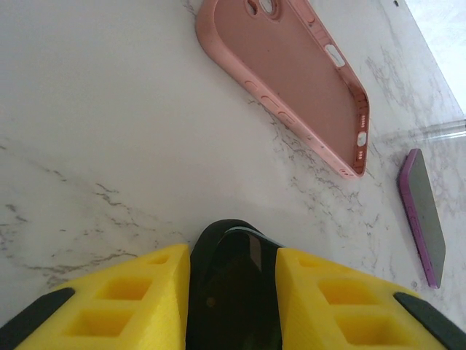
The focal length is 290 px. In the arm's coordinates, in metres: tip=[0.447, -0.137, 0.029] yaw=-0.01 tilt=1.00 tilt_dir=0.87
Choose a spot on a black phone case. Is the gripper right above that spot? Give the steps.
Black phone case: pixel (207, 255)
Spot straight below the gripper: (207, 259)
Offset right in the image ≈ 0.000 m
Offset up in the image ≈ 0.001 m
Image right, in the arm's axes = (cos(yaw), sin(yaw)) = (cos(-0.01), sin(-0.01)) = (1.000, -0.010)
Image up, in the arm's axes = (-sin(yaw), cos(yaw)) = (0.010, 1.000)
Move = offset right × image right + offset up × image up = 0.000 × (1.000, -0.010) + 0.001 × (0.010, 1.000) = (0.000, 0.001) m
Goal = tip + move = (0.447, -0.137) + (0.000, 0.001) = (0.447, -0.136) m
Distance to move = √(0.000² + 0.001²) = 0.001 m
Lined up (within 0.02 m)? 0.001 < 0.02, so yes
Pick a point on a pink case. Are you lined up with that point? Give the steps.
Pink case: pixel (291, 73)
Spot straight below the gripper: (207, 259)
Offset right in the image ≈ 0.057 m
Offset up in the image ≈ 0.099 m
Image right, in the arm's axes = (cos(yaw), sin(yaw)) = (cos(-0.01), sin(-0.01)) = (1.000, -0.010)
Image up, in the arm's axes = (-sin(yaw), cos(yaw)) = (0.010, 1.000)
Move = offset right × image right + offset up × image up = 0.057 × (1.000, -0.010) + 0.099 × (0.010, 1.000) = (0.058, 0.098) m
Goal = tip + move = (0.447, -0.137) + (0.058, 0.098) = (0.505, -0.039) m
Distance to move = √(0.058² + 0.098²) = 0.114 m
Lined up (within 0.02 m)? 0.114 ≥ 0.02, so no
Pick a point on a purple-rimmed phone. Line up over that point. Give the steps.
Purple-rimmed phone: pixel (426, 219)
Spot straight below the gripper: (207, 259)
Offset right in the image ≈ 0.285 m
Offset up in the image ≈ 0.023 m
Image right, in the arm's axes = (cos(yaw), sin(yaw)) = (cos(-0.01), sin(-0.01)) = (1.000, -0.010)
Image up, in the arm's axes = (-sin(yaw), cos(yaw)) = (0.010, 1.000)
Move = offset right × image right + offset up × image up = 0.285 × (1.000, -0.010) + 0.023 × (0.010, 1.000) = (0.285, 0.020) m
Goal = tip + move = (0.447, -0.137) + (0.285, 0.020) = (0.732, -0.117) m
Distance to move = √(0.285² + 0.020²) = 0.286 m
Lined up before moving (within 0.02 m)? 0.286 ≥ 0.02, so no
